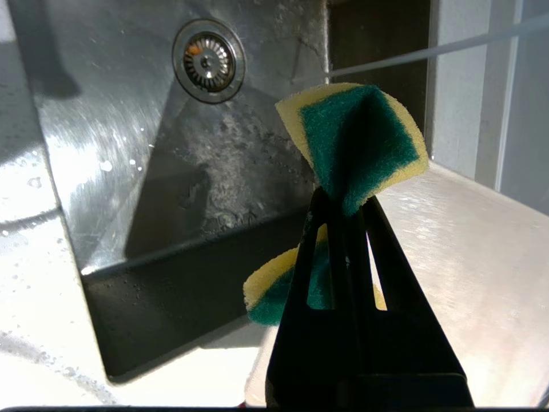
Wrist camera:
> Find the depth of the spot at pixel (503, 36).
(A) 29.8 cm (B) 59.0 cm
B
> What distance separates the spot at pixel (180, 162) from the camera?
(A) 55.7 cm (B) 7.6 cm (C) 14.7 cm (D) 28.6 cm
A
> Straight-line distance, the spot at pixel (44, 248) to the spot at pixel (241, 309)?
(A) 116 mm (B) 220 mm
B
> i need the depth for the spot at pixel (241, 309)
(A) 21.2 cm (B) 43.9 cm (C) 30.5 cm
B
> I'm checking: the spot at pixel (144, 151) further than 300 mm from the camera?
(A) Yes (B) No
A
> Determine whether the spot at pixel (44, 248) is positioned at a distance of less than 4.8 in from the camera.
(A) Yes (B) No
B
